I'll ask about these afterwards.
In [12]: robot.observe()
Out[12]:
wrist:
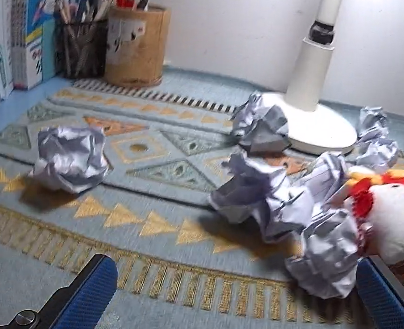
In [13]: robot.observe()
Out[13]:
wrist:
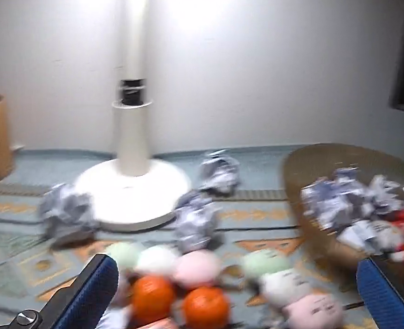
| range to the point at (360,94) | 43.8 centimeters |
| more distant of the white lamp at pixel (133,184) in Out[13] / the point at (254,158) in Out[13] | the point at (254,158) in Out[13] |
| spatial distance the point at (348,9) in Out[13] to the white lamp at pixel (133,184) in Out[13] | 42.6 centimeters |
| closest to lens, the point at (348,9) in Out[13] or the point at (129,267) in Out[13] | the point at (129,267) in Out[13] |
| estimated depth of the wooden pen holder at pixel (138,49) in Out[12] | 37.7 centimeters |
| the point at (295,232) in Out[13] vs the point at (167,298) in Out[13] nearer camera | the point at (167,298) in Out[13] |
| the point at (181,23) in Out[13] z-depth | 37.8 centimeters |
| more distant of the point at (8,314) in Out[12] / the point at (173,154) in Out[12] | the point at (173,154) in Out[12] |
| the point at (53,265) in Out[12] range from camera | 16.1 centimeters |
